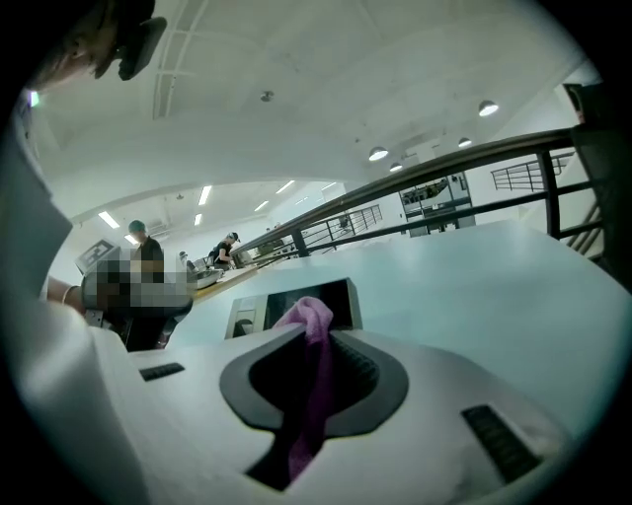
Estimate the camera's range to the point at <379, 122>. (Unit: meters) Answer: Approximately 3.186 meters
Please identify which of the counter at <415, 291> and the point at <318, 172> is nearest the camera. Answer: The counter at <415, 291>
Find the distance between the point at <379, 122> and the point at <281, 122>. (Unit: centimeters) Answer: Approximately 264.0 centimeters
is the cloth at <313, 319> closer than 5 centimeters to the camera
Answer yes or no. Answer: No
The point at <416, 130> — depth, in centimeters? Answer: Approximately 346.4 centimeters
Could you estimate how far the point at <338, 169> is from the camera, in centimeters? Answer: Approximately 423.7 centimeters
